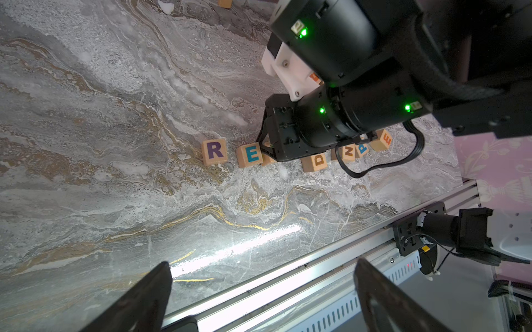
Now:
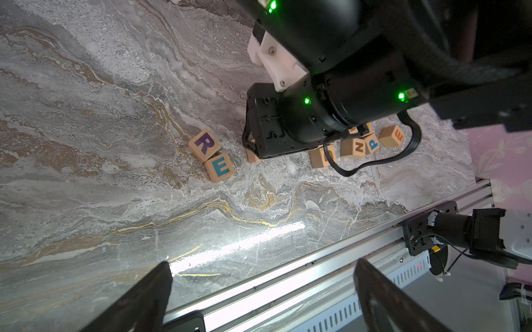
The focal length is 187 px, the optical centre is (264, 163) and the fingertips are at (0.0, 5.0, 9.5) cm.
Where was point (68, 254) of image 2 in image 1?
[59, 262]
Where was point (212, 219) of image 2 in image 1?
[205, 224]
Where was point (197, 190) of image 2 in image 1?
[190, 196]
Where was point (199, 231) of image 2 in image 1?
[192, 236]
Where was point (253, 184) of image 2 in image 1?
[245, 188]
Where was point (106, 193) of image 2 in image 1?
[99, 201]
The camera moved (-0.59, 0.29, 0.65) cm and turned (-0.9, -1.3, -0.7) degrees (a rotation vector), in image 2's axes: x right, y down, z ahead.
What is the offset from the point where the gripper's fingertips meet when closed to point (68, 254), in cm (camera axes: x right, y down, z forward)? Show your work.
Match in image 1: (59, 262)
Lens distortion: small
Corrected for the turn = (59, 262) rotated by (0.9, 1.3, 0.7) degrees = (69, 254)
Shift in x = 69 - 68 = 1 px, too small to triangulate
Depth ≈ 20.0 cm
Right of the camera ≈ -21.0 cm
Down from the camera ≈ 9.2 cm
From the fingertips = (right, down, depth) - fingertips = (-21.0, 9.2, 20.0) - (0.0, 5.0, 9.5) = (-21.0, 4.2, 10.5) cm
Between the fingers? no
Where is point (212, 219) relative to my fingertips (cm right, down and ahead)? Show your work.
Match in image 1: (205, 224)
Lens distortion: small
Corrected for the turn = (205, 224) rotated by (0.9, 1.3, 0.7) degrees = (209, 220)
Shift in x = 209 - 212 = -3 px, too small to triangulate
Depth ≈ 25.8 cm
Right of the camera ≈ -7.0 cm
Down from the camera ≈ 7.3 cm
From the fingertips = (right, down, depth) - fingertips = (-7.0, 7.3, 25.8) - (0.0, 5.0, 9.5) = (-7.0, 2.3, 16.3) cm
Between the fingers? no
